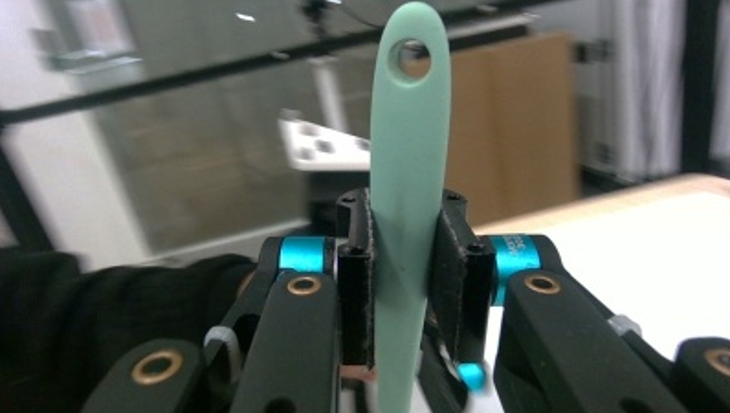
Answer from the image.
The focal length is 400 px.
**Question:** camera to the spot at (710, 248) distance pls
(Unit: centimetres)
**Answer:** 44.0

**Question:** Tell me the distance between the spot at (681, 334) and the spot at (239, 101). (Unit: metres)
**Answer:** 2.342

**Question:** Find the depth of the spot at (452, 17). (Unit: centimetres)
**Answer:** 109.5

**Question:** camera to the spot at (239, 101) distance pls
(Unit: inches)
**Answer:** 91.5

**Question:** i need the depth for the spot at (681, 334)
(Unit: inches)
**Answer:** 13.2

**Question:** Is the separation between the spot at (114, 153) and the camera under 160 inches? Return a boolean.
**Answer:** True

